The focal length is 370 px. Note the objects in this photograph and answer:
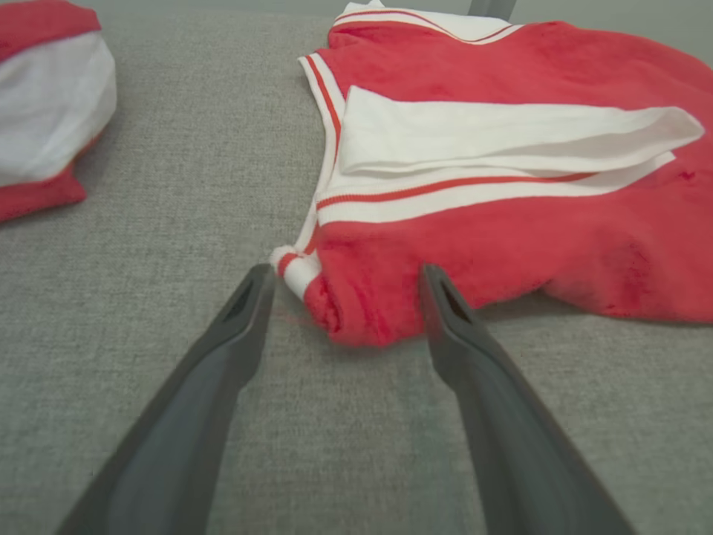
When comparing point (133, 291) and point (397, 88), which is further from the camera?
point (397, 88)

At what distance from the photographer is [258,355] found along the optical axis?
86 millimetres

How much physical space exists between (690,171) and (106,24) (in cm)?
35.9

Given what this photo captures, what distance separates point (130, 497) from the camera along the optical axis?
5.1 cm

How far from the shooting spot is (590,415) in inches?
4.33

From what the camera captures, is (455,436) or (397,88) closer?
(455,436)

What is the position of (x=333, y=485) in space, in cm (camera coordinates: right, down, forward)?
(-0.6, 5.4, 9.1)

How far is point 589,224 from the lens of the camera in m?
0.12

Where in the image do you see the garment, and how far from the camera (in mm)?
(523, 223), 123 mm

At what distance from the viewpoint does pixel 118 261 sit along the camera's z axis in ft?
0.37

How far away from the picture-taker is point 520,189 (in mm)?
130

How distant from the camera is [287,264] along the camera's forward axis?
0.372ft

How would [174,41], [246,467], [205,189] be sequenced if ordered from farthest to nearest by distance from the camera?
[174,41], [205,189], [246,467]

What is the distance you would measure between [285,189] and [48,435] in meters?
0.11

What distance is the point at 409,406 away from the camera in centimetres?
10.3

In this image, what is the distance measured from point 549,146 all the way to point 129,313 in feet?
0.52

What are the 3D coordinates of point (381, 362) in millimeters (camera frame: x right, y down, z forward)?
(7, 28, 109)
